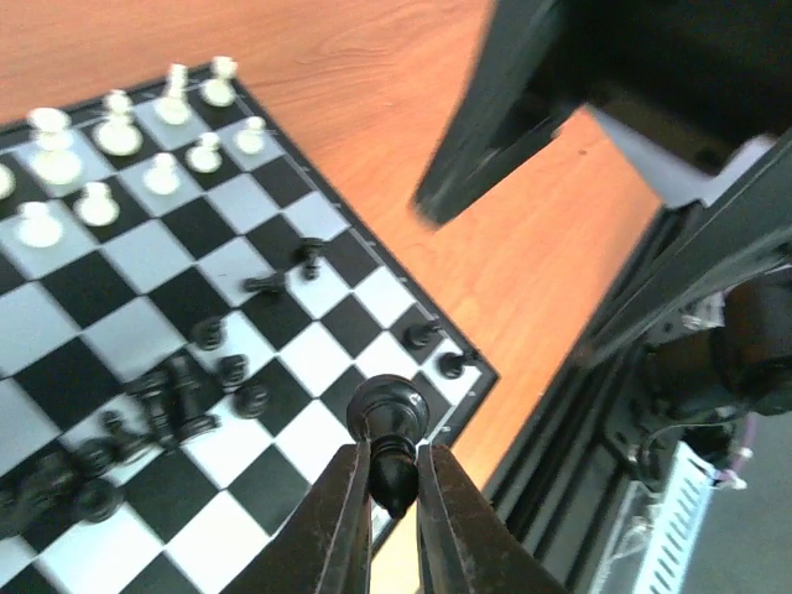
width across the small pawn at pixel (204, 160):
1.7 cm
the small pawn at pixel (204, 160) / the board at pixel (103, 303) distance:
9.8 cm
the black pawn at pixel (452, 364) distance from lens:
30.0 cm
